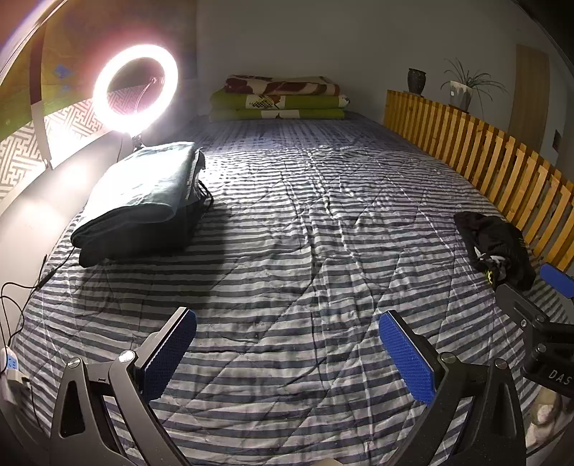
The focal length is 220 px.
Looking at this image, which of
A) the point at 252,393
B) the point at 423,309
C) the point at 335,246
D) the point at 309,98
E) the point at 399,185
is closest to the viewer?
the point at 252,393

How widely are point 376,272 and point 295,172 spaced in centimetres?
39.5

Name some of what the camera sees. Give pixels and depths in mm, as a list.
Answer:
- striped bedspread [287,233]: 421 mm

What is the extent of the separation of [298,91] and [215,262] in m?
1.346

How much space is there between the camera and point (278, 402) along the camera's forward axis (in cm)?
20.5

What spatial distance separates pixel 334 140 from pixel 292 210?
0.600 meters

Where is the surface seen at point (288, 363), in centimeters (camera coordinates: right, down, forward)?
(0.1, 15.3, 24.3)

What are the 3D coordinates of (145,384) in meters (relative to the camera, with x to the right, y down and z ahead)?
(-0.053, 0.054, 0.056)

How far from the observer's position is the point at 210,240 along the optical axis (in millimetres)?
407

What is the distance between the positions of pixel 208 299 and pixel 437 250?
0.446 m

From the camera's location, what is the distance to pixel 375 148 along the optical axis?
857mm

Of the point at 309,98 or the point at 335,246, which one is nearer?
the point at 335,246

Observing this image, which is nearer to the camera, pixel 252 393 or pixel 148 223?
pixel 252 393

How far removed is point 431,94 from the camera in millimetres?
1256

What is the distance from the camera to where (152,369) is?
6.3cm

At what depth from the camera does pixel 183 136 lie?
1.056 m

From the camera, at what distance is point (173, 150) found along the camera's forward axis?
17.00 inches

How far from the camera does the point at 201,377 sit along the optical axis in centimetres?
22.1
